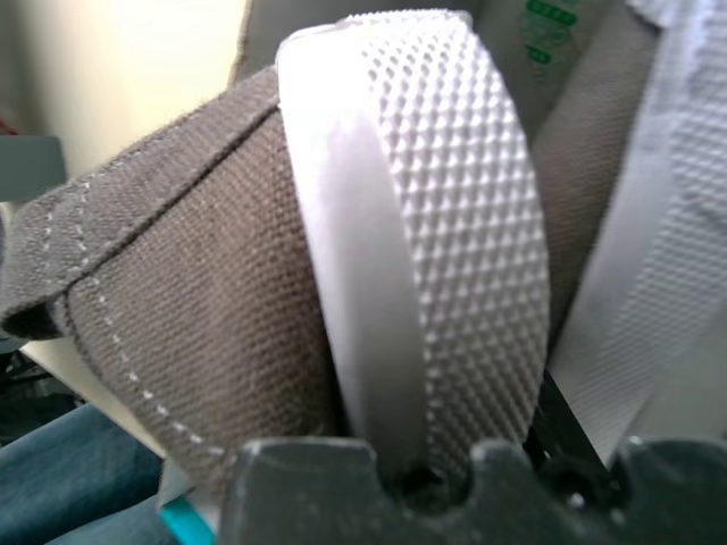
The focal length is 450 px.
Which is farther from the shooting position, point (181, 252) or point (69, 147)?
point (69, 147)

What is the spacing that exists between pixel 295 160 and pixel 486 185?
29 mm

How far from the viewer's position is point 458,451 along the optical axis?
0.07 meters

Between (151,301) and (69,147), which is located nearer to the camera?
(151,301)

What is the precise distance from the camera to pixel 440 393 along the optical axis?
0.232 feet

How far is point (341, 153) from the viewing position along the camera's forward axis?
6.6 centimetres

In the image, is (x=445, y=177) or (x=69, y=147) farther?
(x=69, y=147)

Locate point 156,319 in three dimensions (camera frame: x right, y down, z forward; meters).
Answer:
(-0.033, 0.008, 0.073)

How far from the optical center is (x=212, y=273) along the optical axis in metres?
0.07

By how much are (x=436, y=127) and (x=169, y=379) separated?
58 millimetres

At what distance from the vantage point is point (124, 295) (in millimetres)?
74

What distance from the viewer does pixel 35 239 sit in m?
0.09

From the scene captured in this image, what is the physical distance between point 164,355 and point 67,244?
0.093 ft

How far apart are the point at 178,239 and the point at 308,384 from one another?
0.03m

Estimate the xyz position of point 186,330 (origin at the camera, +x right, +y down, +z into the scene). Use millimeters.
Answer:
(-28, 10, 72)

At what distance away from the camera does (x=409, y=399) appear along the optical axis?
0.232 feet

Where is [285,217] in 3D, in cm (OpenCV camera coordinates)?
(-1.2, -0.8, 7.0)

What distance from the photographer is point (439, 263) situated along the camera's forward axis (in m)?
0.07

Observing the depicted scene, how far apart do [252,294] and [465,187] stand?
0.04m

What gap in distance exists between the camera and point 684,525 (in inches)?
1.95

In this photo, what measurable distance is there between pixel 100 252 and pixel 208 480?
0.138ft
